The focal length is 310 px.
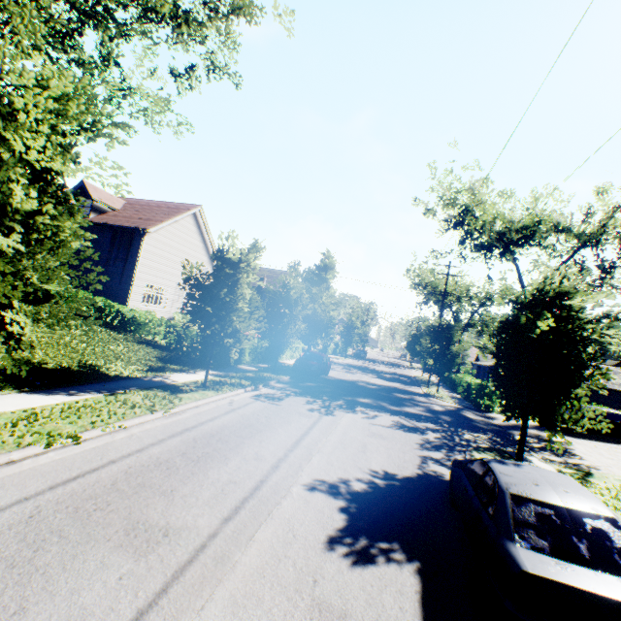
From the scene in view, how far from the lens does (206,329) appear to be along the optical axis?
1159 cm

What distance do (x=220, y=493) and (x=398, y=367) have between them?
4898cm

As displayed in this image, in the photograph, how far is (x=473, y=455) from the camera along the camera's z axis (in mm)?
10812

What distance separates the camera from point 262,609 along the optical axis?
11.7 feet

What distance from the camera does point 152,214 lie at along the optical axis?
27500mm

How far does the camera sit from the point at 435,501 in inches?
280

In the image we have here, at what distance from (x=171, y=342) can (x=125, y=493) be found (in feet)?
47.0

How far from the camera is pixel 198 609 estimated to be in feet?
11.2

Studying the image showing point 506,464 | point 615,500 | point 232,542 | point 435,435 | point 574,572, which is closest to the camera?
point 574,572

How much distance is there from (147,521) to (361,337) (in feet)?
152

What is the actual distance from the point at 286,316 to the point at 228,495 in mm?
13735

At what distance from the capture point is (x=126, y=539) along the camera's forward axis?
4176mm

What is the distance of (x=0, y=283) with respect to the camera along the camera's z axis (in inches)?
179

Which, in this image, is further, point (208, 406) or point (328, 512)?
point (208, 406)

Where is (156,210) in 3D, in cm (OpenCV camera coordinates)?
(-1422, -929, 2872)

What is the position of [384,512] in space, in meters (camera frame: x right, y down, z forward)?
(1.47, 4.01, 6.16)

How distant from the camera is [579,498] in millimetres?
4469

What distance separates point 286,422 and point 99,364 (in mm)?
8007

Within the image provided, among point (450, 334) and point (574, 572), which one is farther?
point (450, 334)

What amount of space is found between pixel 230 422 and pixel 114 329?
13649mm

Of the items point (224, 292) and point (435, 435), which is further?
point (435, 435)

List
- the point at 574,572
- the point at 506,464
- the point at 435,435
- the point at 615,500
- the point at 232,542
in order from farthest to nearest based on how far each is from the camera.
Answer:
the point at 435,435, the point at 615,500, the point at 506,464, the point at 232,542, the point at 574,572

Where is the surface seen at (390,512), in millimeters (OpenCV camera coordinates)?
(1599, 4042, 6203)
